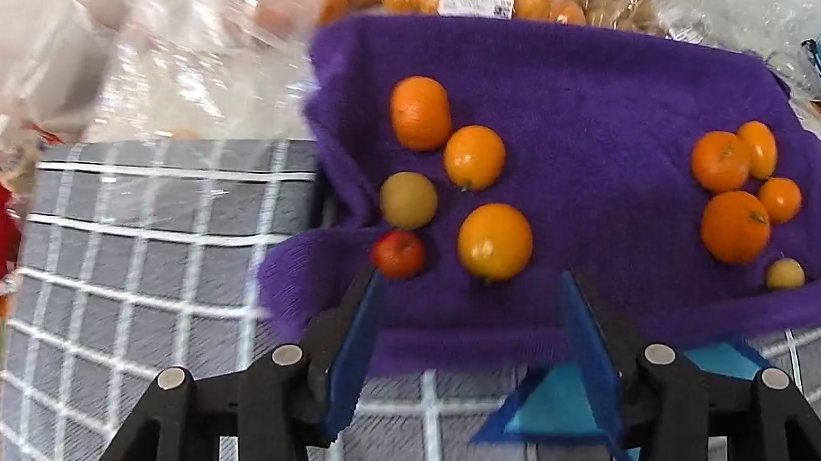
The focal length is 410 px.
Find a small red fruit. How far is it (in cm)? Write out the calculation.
Position in the image: (399, 254)
Edges: (382, 237), (417, 273)
Size in pixels = √((417 - 382)² + (273 - 237)²) = 50 px
Real size ≈ 2.2 cm
Distance from the camera = focal length · real size / size in pixels = 410 · 2.2 / 50 = 18.0 cm
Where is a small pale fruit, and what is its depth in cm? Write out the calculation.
Position in the image: (406, 194)
Edges: (380, 200), (436, 200)
Size in pixels = 436 - 380 = 56 px
Real size ≈ 2.7 cm
Distance from the camera = focal length · real size / size in pixels = 410 · 2.7 / 56 = 19.8 cm
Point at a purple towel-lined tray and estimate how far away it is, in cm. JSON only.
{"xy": [600, 115], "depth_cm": 25.9}
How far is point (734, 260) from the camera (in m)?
0.186
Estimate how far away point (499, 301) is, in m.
0.182
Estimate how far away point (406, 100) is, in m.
0.206
